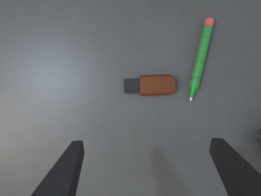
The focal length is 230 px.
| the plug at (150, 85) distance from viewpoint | 24.1 centimeters |
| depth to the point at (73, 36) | 25.5 centimeters |
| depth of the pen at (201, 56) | 24.4 centimeters |
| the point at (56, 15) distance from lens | 25.6 centimeters |
